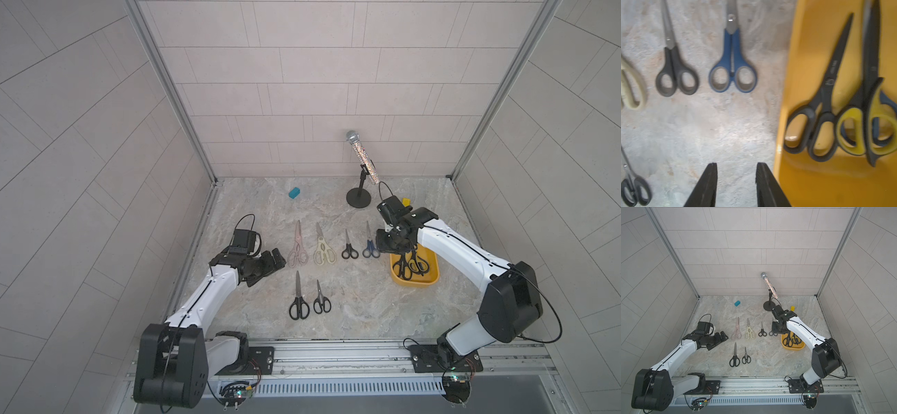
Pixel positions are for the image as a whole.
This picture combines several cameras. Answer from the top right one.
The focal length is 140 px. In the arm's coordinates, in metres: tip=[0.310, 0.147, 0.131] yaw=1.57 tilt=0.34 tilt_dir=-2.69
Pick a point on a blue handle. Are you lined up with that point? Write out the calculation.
Blue handle: at (895, 106)
Where the gripper would land: (751, 106)
Offset right in the image ≈ 0.175 m
Offset up in the image ≈ 0.013 m
Image right, in the arm's axes = (cos(yaw), sin(yaw)) = (cos(1.57), sin(1.57)) = (0.001, 1.000)
Image up, in the arm's axes = (-sin(yaw), cos(yaw)) = (-1.000, 0.001)
Move = offset right * image right + offset up * image up = 0.175 * (0.001, 1.000) + 0.013 * (-1.000, 0.001) = (-0.013, 0.175) m
New position = tip + move = (0.310, 0.147) + (-0.013, 0.175) = (0.297, 0.322) m
Length of the move = sqrt((-0.013)^2 + 0.175^2) = 0.175 m
Lined up (within 0.02 m)? 0.175 >= 0.02, so no
